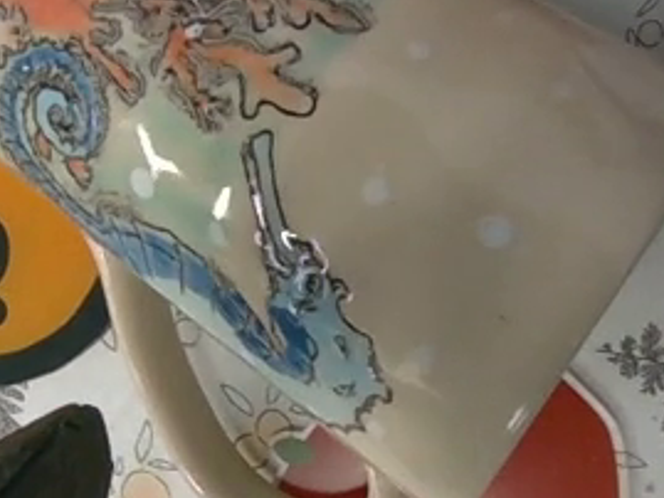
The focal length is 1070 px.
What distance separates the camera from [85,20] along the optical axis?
0.18 meters

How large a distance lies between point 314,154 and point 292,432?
0.11 meters

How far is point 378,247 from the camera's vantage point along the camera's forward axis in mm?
162

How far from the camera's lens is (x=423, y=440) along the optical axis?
0.543 ft

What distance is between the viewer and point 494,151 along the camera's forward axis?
6.26 inches

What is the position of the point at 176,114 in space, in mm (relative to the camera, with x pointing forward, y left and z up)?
(174, 25, 21)

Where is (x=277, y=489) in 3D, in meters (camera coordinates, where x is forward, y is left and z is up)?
(0.252, 0.013, -0.057)

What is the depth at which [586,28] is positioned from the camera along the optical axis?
175 mm

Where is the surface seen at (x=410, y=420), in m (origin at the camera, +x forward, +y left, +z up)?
(0.165, -0.012, -0.027)

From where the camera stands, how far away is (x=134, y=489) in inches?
10.43

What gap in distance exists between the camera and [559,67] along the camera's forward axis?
0.540 ft

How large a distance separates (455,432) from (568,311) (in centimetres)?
2.6

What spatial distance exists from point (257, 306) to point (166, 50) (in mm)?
44

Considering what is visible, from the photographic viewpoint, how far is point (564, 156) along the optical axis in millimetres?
157

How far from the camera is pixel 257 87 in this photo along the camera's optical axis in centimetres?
16.9

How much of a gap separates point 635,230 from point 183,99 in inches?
2.89

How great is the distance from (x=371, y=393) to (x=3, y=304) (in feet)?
0.45
